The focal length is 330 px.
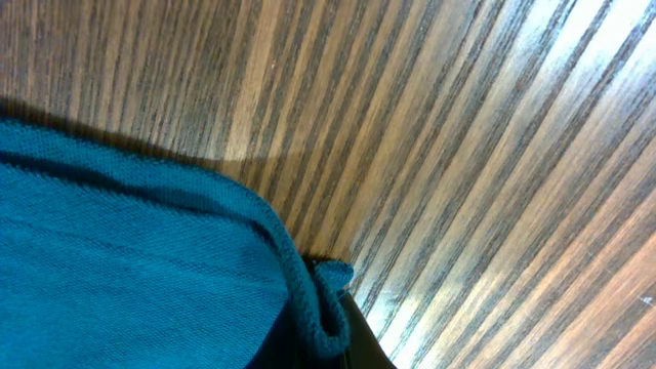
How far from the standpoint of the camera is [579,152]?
7.7 centimetres

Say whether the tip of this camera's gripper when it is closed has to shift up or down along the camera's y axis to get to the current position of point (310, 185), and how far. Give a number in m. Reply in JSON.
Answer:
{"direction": "up", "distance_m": 0.034}

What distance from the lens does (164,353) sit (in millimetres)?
109

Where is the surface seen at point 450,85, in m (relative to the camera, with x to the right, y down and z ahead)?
(0.027, -0.021, 0.072)

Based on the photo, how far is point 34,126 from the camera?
79 mm

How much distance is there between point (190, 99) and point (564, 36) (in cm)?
8.1

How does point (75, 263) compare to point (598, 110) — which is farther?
point (75, 263)

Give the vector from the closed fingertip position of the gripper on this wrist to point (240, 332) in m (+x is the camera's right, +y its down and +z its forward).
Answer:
(-0.026, 0.011, 0.007)

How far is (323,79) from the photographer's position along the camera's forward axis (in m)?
0.07

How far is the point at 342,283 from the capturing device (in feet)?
0.30

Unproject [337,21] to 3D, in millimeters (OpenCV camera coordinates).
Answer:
(3, -33, 68)

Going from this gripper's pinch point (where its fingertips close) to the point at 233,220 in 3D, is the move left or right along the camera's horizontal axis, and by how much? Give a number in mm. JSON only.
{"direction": "left", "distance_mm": 24}

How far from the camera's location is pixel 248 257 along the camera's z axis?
0.09 m

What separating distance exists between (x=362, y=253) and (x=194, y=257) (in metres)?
0.05

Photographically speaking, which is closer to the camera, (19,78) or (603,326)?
(19,78)

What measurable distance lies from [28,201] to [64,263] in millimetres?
20

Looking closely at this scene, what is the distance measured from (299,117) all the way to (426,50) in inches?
1.21

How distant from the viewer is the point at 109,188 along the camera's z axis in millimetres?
84

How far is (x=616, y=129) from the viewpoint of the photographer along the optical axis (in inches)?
2.93

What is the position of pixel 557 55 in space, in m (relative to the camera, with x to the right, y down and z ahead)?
(0.049, -0.027, 0.069)

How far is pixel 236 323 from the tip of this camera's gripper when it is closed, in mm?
29

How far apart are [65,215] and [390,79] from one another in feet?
0.29

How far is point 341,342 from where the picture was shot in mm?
63
